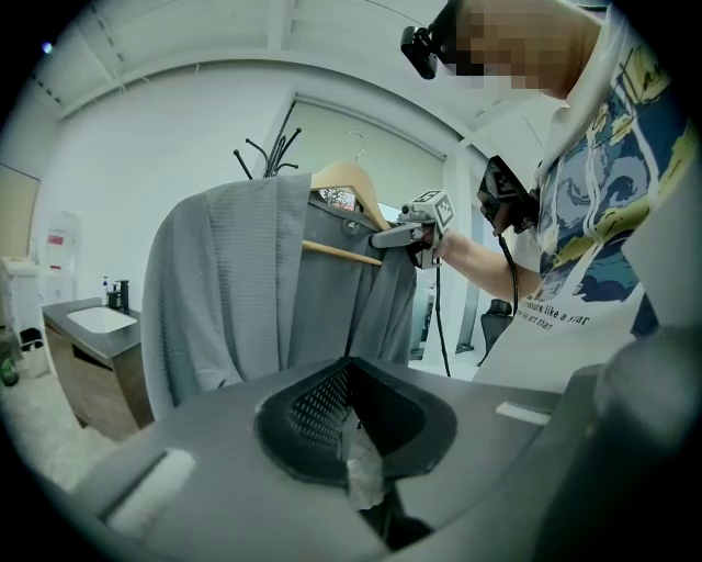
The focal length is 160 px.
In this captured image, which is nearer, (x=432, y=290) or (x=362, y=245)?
(x=362, y=245)

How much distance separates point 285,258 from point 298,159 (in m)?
1.146

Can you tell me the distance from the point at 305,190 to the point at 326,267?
0.373ft

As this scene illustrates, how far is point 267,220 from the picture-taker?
0.172 m

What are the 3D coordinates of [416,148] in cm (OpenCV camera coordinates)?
(62.0, -124.9, 128.5)

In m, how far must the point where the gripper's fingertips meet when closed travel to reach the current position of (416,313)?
1.651

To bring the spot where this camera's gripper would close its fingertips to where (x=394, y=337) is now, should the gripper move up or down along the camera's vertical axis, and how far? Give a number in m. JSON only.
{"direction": "down", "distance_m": 0.069}

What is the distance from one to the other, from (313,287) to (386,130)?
1689mm

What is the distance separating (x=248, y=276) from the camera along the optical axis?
6.68 inches

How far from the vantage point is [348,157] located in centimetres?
107.7

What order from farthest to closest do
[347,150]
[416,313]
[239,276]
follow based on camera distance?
[416,313]
[347,150]
[239,276]

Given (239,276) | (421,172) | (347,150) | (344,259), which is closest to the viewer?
(239,276)

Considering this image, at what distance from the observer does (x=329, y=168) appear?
0.220 m

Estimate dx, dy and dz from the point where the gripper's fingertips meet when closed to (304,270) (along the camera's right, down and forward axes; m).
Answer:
(-0.075, -0.066, 0.120)

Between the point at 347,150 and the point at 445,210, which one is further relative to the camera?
the point at 347,150

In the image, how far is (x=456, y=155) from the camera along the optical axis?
4.180ft

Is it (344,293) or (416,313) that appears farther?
(416,313)

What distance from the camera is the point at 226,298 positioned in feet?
0.522

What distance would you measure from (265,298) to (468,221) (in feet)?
5.716

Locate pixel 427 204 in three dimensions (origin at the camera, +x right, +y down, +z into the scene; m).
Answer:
(0.142, -0.139, 0.279)

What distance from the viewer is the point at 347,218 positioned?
26.3cm

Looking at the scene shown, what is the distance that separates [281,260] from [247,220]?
0.061m

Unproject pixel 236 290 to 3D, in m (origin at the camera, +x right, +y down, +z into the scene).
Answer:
(-0.128, 0.013, 0.163)

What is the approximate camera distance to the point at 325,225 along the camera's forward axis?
0.811ft

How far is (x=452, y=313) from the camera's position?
126.2 centimetres

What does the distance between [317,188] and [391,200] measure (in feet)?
3.787

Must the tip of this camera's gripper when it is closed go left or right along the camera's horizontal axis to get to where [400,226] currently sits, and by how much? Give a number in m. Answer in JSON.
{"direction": "right", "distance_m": 0.085}
